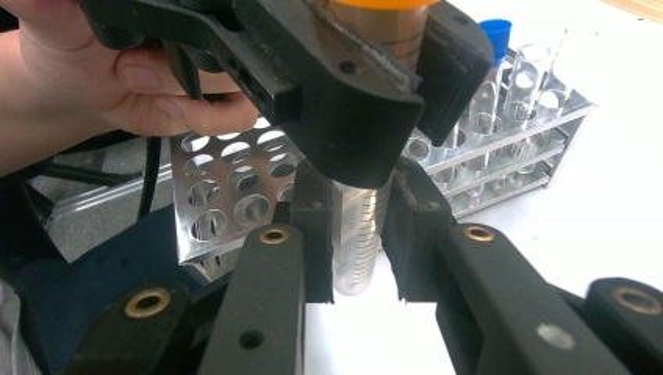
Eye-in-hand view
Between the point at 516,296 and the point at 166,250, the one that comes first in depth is the point at 516,296.
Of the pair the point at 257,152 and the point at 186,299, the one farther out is the point at 257,152.
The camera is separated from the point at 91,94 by 16 cm.
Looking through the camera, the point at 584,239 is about 22 cm away.
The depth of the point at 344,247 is 10 cm.
